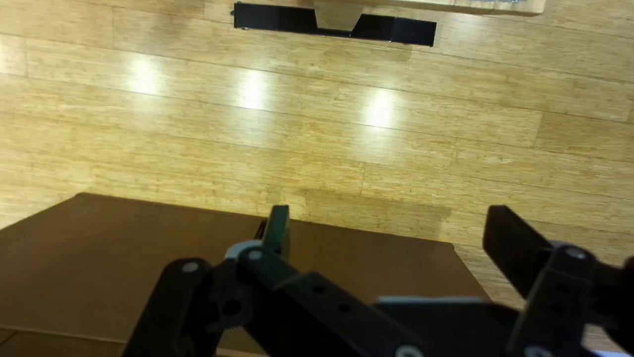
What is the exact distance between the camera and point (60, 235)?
109.6cm

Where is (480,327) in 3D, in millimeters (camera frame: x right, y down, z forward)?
(40, 37, 91)

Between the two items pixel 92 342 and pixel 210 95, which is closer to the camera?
pixel 92 342

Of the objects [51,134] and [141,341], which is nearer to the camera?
[141,341]

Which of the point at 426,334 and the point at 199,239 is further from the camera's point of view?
the point at 199,239

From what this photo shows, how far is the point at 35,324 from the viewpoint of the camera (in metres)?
0.754

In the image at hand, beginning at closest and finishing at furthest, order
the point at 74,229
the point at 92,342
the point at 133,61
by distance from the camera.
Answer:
1. the point at 92,342
2. the point at 74,229
3. the point at 133,61

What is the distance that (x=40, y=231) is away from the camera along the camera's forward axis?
1.100m

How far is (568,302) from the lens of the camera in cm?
8.9

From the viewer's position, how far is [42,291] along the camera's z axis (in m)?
0.847

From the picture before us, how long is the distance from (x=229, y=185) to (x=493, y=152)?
988 mm

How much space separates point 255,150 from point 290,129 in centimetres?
15.6

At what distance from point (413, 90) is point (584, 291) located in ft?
4.081

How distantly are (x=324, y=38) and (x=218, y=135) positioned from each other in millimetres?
505

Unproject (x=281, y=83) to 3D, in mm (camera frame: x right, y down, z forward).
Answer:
(-133, -340, 1263)

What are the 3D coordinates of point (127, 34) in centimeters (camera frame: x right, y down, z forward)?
(-65.1, -49.6, 123.0)

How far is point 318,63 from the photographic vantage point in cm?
124.0

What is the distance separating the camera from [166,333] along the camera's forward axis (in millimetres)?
85

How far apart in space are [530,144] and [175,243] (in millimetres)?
1267

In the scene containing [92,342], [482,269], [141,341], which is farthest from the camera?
[482,269]

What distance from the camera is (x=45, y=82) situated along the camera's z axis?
128.2 centimetres

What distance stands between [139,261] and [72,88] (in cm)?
71.6

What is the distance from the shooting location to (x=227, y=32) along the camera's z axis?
1217 millimetres
